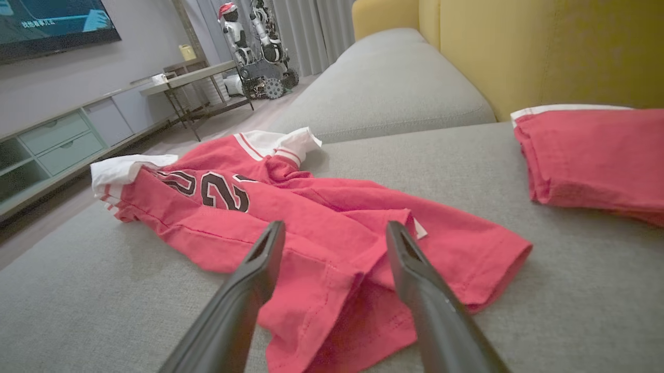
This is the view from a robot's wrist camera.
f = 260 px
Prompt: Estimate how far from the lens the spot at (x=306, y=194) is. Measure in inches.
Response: It's about 8.9 inches away.

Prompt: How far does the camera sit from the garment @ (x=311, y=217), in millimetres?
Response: It's about 195 millimetres away.

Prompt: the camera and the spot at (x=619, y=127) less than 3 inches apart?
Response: no

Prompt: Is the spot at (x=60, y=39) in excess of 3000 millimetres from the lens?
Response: no

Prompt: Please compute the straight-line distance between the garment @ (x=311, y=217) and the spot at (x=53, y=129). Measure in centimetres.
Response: Roughly 229.1 centimetres.

